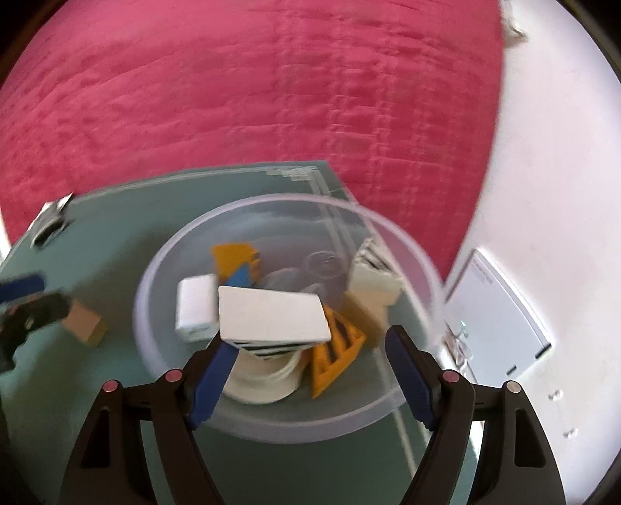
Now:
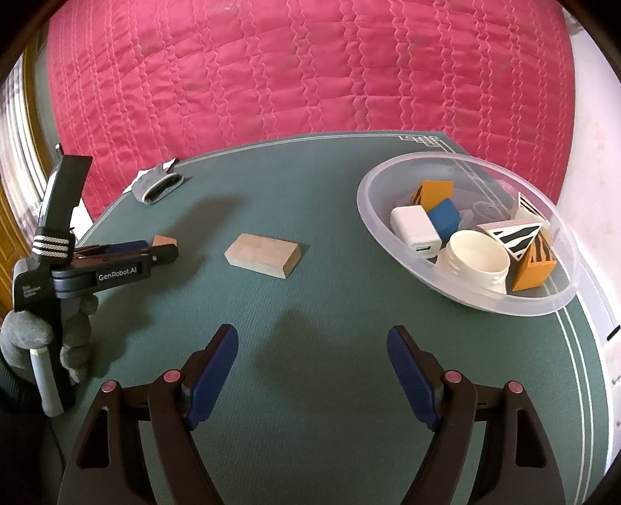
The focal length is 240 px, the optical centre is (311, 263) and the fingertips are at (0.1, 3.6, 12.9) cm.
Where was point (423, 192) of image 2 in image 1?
[217, 258]
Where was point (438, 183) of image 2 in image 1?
[233, 247]
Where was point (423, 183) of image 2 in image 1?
[215, 248]
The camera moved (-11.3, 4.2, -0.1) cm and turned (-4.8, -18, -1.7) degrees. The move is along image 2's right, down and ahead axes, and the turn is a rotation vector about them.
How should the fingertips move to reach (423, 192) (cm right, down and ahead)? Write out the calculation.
In image 1: (217, 258)
Lens distortion: too large to triangulate
Estimated depth ≈ 18.6 cm
Right of the camera ≈ 9.7 cm
Down from the camera ≈ -6.2 cm
From the fingertips = (right, down, depth) - fingertips = (9.7, -6.2, 18.6) - (0.1, 3.6, 12.9) = (9.6, -9.8, 5.7) cm
Between the fingers? no
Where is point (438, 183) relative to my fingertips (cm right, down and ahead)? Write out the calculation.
In image 1: (233, 247)
Lens distortion: too large to triangulate
Estimated depth ≈ 17.7 cm
Right of the camera ≈ 10.9 cm
Down from the camera ≈ -6.8 cm
From the fingertips = (right, down, depth) - fingertips = (10.9, -6.8, 17.7) - (0.1, 3.6, 12.9) = (10.8, -10.4, 4.8) cm
Between the fingers? no
